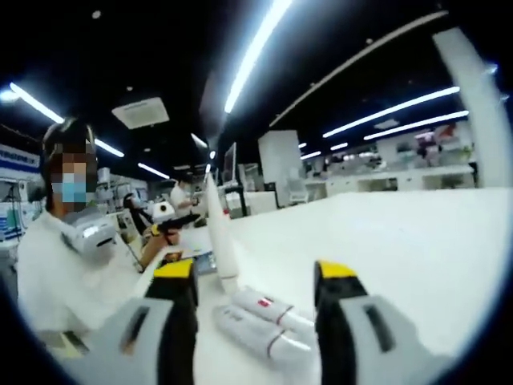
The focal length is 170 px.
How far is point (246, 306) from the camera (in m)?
0.15
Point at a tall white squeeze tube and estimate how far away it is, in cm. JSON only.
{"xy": [221, 240], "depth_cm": 21.5}
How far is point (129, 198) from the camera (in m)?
1.53
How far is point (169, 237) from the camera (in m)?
0.49
